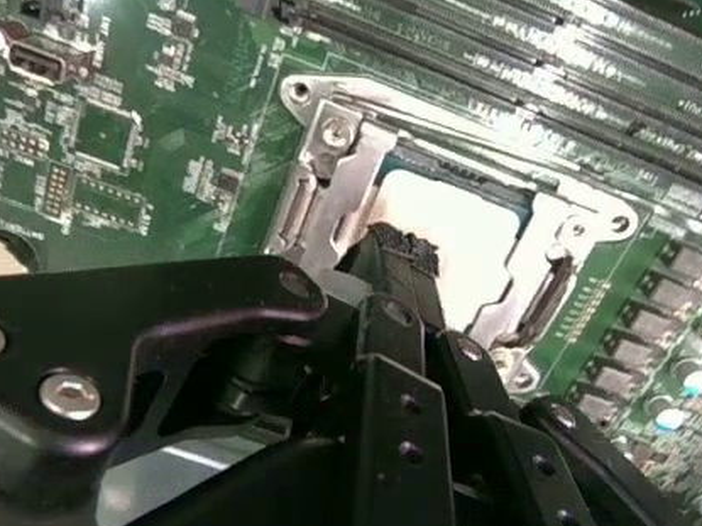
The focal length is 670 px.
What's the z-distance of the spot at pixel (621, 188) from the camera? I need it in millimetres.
182
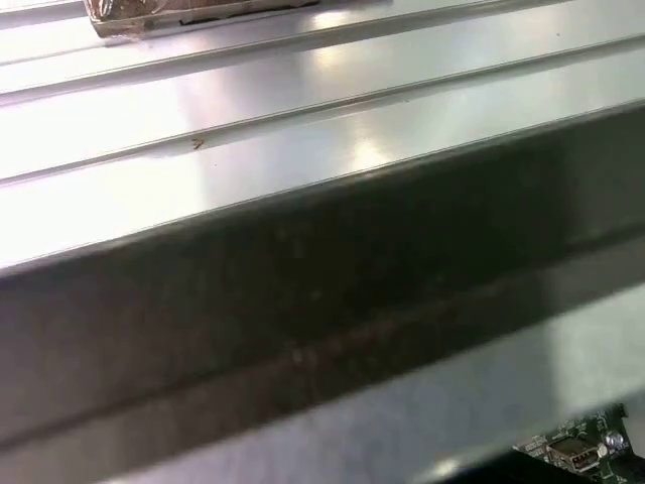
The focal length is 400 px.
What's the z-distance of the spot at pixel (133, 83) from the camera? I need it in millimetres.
196
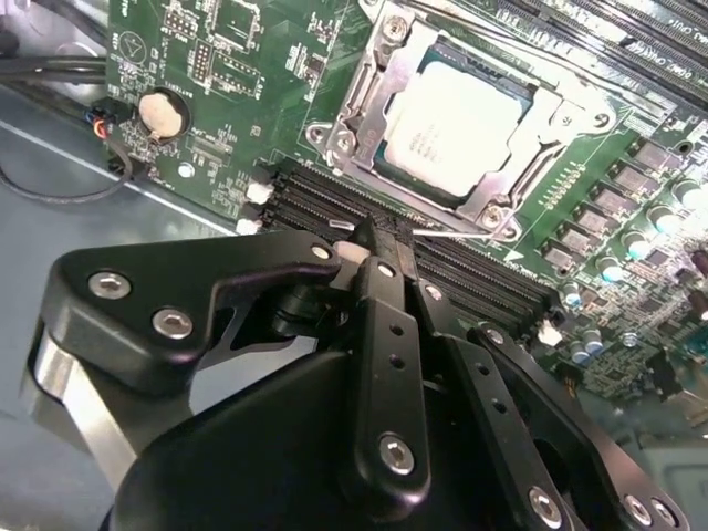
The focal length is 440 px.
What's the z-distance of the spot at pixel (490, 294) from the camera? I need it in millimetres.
213
